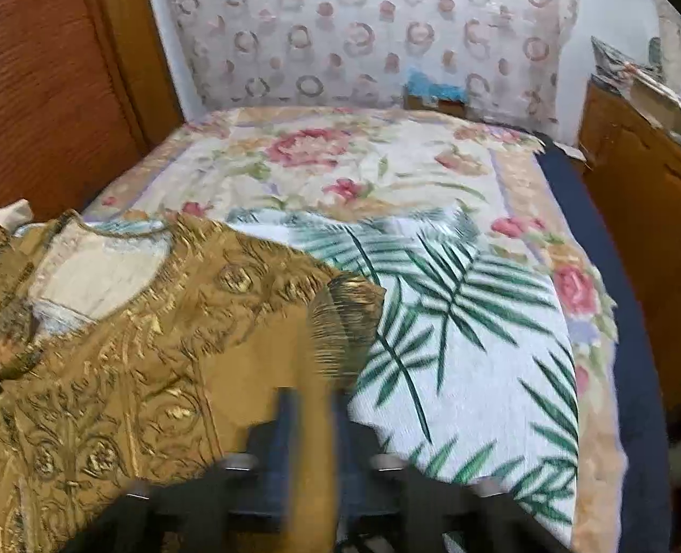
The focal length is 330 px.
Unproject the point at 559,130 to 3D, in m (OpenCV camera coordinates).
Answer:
(1.215, -0.841, 1.401)

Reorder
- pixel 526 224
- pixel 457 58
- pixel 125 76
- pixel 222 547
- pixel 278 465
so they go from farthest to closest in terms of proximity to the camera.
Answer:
1. pixel 457 58
2. pixel 125 76
3. pixel 526 224
4. pixel 278 465
5. pixel 222 547

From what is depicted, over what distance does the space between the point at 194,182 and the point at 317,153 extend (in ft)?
1.100

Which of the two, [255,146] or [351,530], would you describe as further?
[255,146]

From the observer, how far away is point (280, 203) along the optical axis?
0.675 m

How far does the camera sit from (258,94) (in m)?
1.721

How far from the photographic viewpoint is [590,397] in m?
0.346

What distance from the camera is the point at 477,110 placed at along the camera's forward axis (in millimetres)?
1491

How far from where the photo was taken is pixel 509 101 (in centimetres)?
140.4

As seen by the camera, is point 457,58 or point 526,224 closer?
point 526,224

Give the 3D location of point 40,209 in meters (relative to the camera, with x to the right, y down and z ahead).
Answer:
(-0.882, -0.239, 0.667)

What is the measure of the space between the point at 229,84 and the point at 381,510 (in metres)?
2.160

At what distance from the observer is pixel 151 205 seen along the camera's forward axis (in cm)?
71.5

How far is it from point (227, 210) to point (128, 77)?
86.9 centimetres

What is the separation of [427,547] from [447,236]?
0.527m

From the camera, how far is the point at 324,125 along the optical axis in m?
1.006

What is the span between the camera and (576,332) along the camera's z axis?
421 mm

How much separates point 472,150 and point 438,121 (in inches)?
9.08

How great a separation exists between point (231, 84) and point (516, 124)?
1.639 metres

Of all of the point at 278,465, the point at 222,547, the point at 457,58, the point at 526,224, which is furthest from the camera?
the point at 457,58

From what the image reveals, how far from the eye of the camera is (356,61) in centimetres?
150.2

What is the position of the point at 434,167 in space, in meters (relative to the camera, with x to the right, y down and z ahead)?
(0.235, -0.273, 0.769)

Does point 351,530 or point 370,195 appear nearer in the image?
point 351,530
